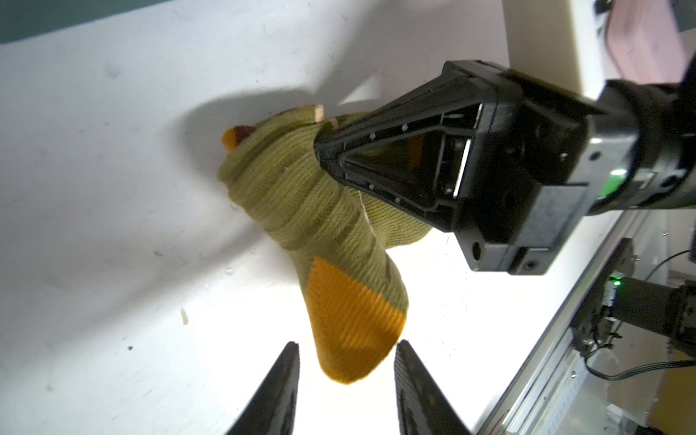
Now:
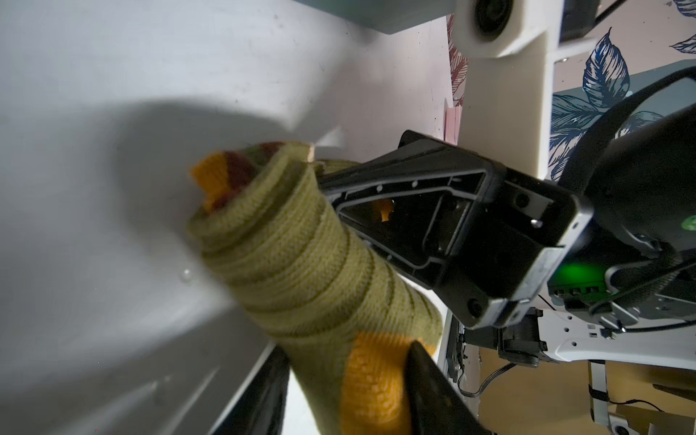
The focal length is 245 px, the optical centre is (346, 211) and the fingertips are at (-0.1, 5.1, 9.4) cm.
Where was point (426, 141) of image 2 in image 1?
[449, 73]
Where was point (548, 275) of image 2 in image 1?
[570, 221]
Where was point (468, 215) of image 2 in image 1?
[472, 154]
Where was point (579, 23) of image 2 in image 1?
out of view
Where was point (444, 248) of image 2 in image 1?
[453, 190]
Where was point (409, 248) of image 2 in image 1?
[423, 192]
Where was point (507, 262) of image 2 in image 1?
[511, 204]
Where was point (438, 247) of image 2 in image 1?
[446, 189]
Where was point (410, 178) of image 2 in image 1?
[400, 122]
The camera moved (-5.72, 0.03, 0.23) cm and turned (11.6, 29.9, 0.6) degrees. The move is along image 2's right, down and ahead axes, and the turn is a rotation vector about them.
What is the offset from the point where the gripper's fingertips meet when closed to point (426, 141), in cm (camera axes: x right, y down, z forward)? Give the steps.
Same point in image 1: (449, 73)
Lens distortion: small
With the camera's turn undone = (449, 73) rotated by (-11.6, -29.9, -0.6) degrees = (311, 139)
Parallax in x = 311 - 426 = -115 px
Pixels from centre = 311 - 346 = -35 px
Depth = (focal length * move right - pixels from centre * move ahead) / parallax = (245 * (-5.72) - (-35) * 0.23) / (-115) = (-1401.4 - (-8.05)) / (-115) = -1393.35 / (-115) = 12.1 cm
Right of the camera: about 3.9 cm
Down from the camera: about -3.2 cm
Offset = (right, down, depth) - fingertips = (3.9, -3.2, 12.1) - (-0.1, 5.1, 9.4) = (4.0, -8.3, 2.7) cm
Would closing now pinch that exact spot? no
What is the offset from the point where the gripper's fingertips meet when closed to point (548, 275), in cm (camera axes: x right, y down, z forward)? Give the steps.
Same point in image 1: (570, 221)
Lens distortion: small
With the camera's turn undone = (570, 221) rotated by (-11.6, -29.9, -0.6) degrees = (403, 263)
Parallax in x = 403 - 548 = -145 px
Pixels from centre = 403 - 346 = 57 px
Depth = (focal length * move right - pixels from centre * move ahead) / parallax = (245 * (-5.72) - 57 * 0.23) / (-145) = (-1401.4 - 13.11) / (-145) = -1414.51 / (-145) = 9.8 cm
Right of the camera = (x - centre x) * depth / focal length = (548 - 346) * 9.8 / 245 = 8.1 cm
Down from the camera = (y - centre y) * depth / focal length = (275 - 211) * 9.8 / 245 = 2.6 cm
Offset = (right, down, depth) - fingertips = (8.1, 2.6, 9.8) - (-0.1, 5.1, 9.4) = (8.2, -2.5, 0.4) cm
Would closing now pinch that exact spot? no
